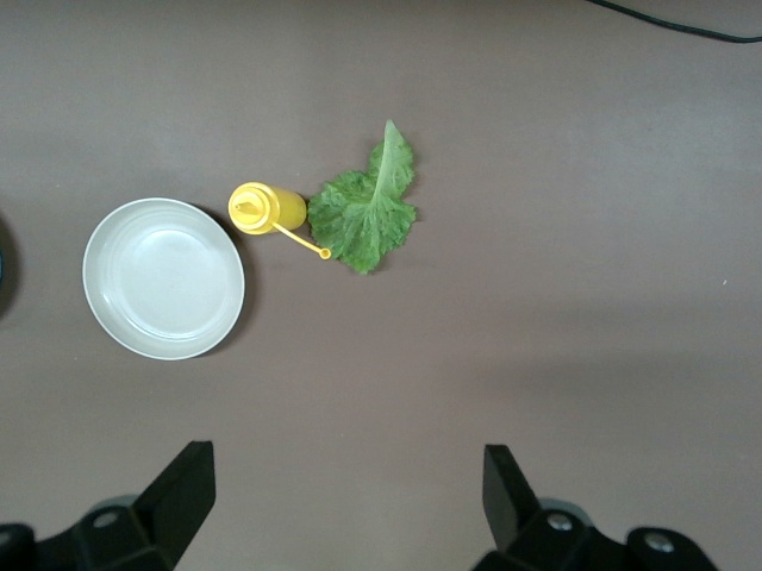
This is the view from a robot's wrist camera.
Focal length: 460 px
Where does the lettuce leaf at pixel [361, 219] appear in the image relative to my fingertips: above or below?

Above.

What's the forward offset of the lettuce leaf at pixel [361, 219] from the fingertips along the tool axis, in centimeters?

Approx. 39.3 centimeters.

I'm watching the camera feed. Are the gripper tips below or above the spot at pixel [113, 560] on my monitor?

Above.

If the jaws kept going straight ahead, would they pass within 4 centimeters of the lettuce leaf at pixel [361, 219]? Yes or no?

no

